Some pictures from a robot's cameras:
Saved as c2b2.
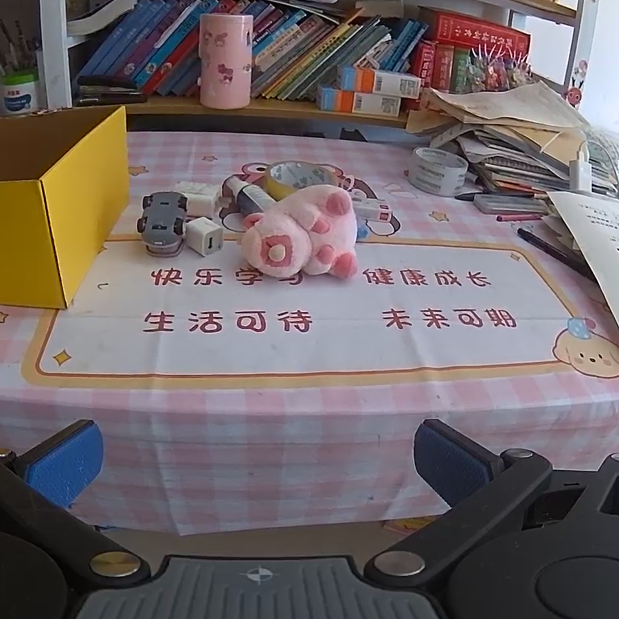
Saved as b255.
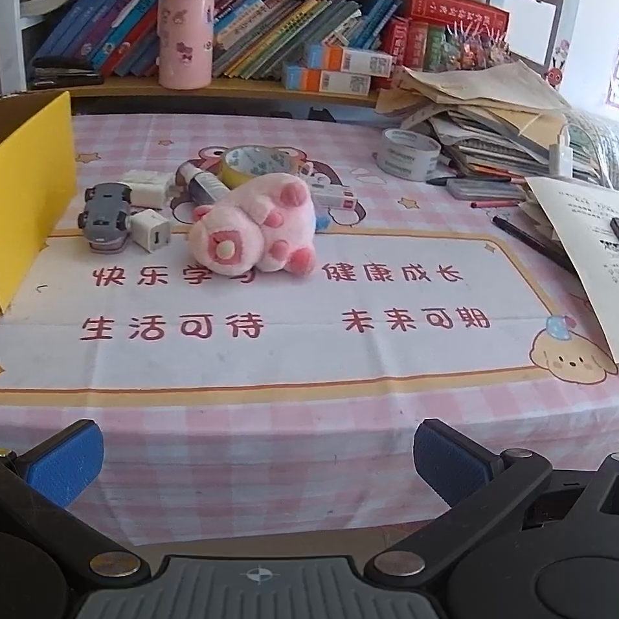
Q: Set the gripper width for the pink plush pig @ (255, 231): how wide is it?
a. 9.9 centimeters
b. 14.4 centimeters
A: a
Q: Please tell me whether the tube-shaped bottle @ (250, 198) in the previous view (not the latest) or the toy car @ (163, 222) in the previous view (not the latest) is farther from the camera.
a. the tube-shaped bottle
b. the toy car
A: a
